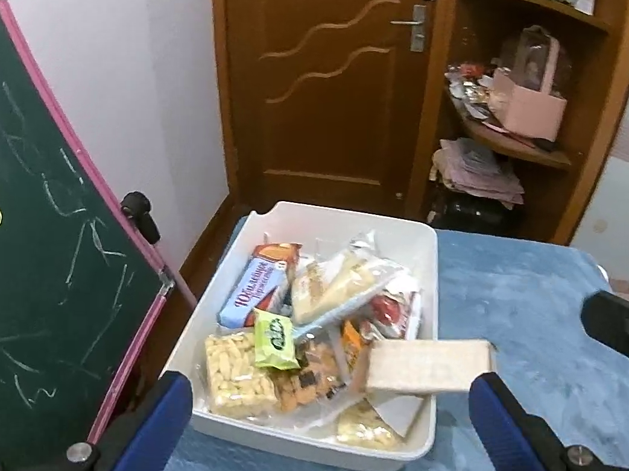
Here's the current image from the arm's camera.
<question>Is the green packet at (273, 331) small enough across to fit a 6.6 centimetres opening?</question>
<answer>yep</answer>
